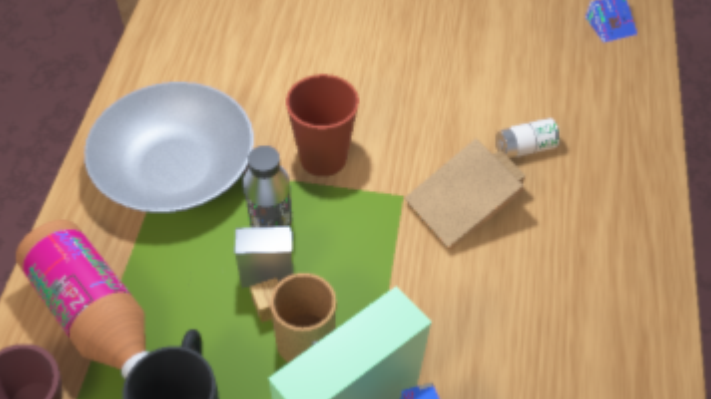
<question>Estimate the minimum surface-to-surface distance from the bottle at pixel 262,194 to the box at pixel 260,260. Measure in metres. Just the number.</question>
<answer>0.023</answer>
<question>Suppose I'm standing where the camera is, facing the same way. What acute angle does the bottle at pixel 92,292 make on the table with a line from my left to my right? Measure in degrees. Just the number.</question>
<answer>50</answer>
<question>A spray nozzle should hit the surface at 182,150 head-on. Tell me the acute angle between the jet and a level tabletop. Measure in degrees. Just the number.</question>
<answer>90</answer>
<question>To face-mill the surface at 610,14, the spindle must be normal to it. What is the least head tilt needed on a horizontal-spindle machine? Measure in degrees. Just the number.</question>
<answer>62</answer>
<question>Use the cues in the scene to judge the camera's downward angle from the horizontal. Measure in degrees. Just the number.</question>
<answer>54</answer>
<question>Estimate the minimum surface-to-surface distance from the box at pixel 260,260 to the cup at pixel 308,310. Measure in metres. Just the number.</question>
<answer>0.032</answer>
